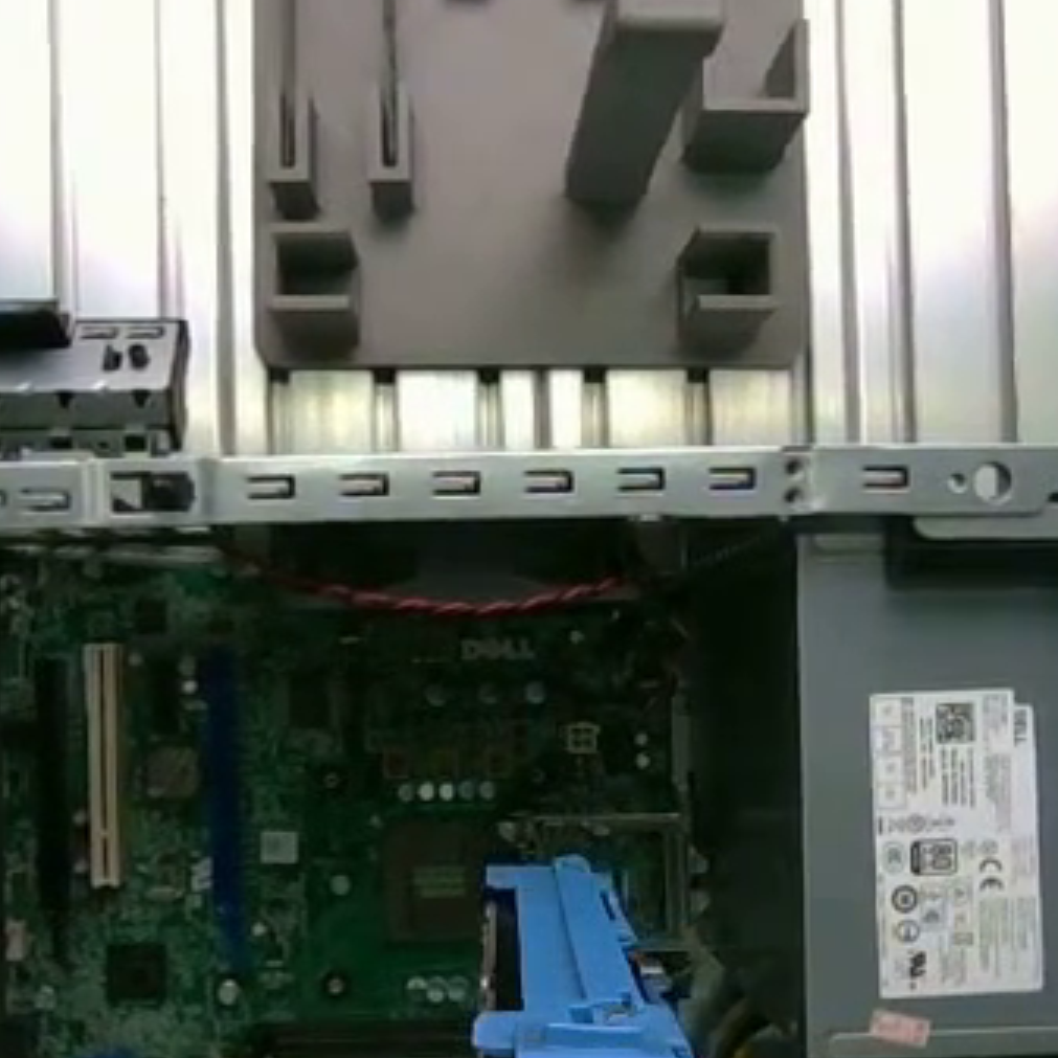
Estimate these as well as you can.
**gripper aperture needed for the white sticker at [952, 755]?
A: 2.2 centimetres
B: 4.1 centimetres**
B

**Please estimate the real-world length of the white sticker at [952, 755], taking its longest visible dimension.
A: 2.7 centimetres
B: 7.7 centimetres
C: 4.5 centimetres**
B

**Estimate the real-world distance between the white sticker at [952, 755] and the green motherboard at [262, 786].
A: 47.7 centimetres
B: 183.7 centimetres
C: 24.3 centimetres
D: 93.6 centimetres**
C

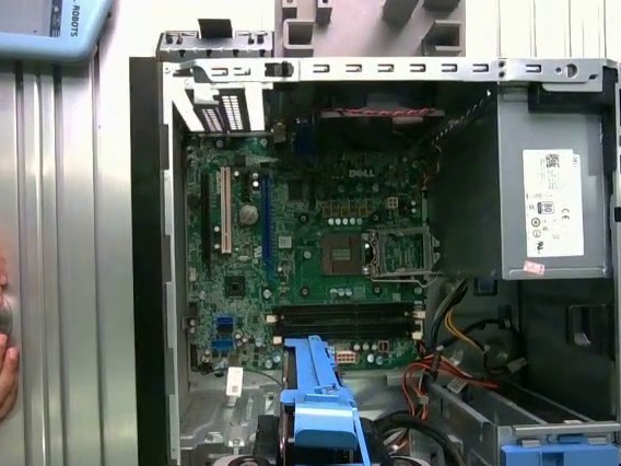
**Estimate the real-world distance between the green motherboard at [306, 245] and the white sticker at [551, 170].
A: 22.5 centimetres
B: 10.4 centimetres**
A

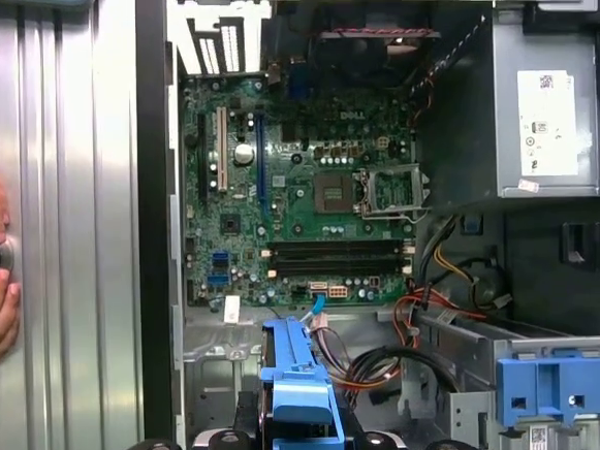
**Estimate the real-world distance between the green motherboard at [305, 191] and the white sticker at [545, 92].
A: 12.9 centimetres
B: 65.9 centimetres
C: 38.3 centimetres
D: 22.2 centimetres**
D

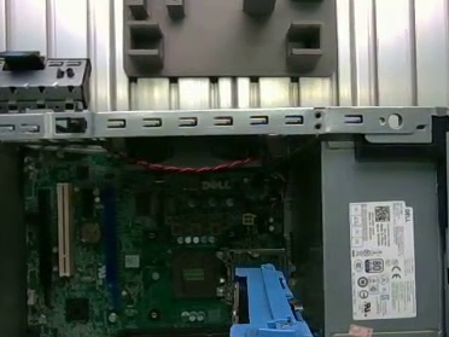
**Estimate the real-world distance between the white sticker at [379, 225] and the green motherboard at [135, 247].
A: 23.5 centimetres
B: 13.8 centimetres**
A

